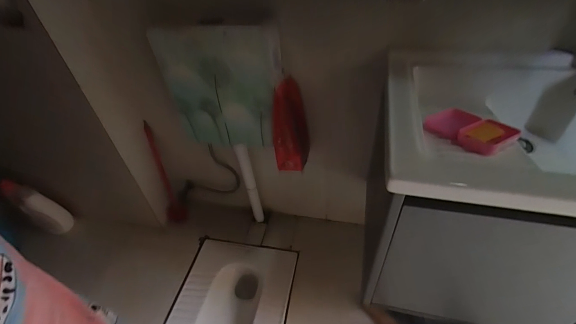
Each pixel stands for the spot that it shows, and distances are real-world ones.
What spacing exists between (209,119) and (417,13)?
0.701 m

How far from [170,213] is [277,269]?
643 millimetres

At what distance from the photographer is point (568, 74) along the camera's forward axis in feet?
2.329

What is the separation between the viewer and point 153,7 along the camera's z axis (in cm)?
77.7

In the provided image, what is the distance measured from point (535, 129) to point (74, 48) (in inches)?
57.89

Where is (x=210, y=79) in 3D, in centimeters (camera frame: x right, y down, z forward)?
(-24.2, -25.9, 89.8)

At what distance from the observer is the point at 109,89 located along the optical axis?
111.7 centimetres

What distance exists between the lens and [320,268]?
4.052ft

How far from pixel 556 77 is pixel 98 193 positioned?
156.8 cm

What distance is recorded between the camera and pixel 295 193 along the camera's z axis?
4.110 ft

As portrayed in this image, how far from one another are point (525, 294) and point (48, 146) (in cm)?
149.0

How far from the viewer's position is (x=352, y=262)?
3.981 ft

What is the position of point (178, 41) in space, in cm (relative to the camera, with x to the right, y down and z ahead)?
(-31.7, -34.9, 82.9)

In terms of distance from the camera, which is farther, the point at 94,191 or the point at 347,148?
the point at 94,191

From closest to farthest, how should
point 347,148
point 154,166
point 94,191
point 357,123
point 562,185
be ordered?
point 562,185, point 357,123, point 347,148, point 94,191, point 154,166

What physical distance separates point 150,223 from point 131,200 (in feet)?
0.533

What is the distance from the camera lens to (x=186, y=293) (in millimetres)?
1200

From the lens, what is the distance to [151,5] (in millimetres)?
775

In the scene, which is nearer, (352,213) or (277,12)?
(277,12)

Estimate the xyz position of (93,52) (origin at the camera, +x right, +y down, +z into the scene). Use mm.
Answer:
(-692, -390, 1021)

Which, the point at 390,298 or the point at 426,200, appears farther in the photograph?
the point at 390,298

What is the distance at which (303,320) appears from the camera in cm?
107.8

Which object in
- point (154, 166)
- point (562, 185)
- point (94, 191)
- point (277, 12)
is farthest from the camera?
point (154, 166)
